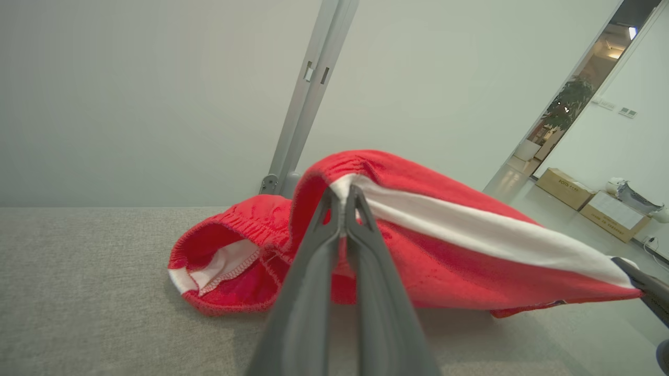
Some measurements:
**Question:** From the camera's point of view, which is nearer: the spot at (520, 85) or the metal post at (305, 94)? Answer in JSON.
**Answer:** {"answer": "metal post at (305, 94)"}

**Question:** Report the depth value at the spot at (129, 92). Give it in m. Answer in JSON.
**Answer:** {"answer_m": 0.388}

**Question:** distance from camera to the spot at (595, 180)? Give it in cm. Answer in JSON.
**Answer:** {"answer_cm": 312.7}

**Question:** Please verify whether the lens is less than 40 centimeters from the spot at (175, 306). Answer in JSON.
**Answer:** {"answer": true}

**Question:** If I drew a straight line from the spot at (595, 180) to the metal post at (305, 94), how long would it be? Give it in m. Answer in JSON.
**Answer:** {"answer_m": 4.273}

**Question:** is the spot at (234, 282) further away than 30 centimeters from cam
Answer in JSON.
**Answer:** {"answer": false}

